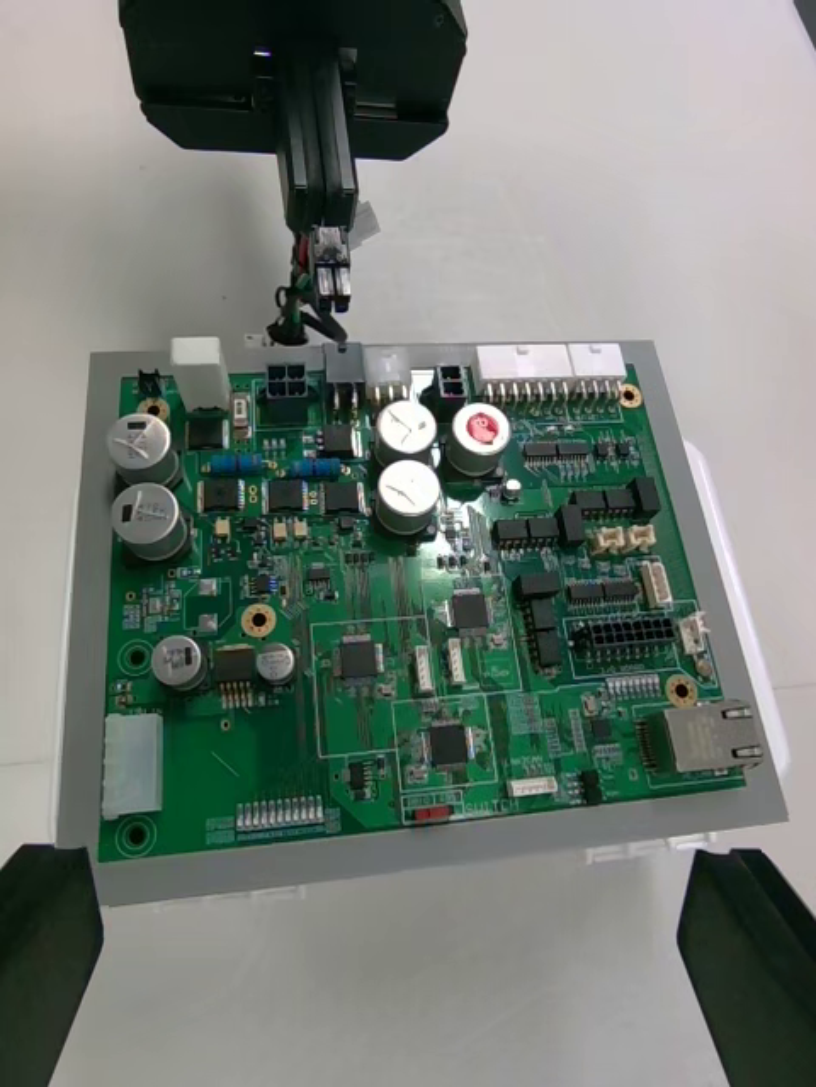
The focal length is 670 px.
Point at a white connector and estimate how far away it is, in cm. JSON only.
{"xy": [655, 580], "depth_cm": 20.0}
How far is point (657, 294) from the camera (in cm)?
45.6
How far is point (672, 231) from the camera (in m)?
0.480
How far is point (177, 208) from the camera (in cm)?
43.5
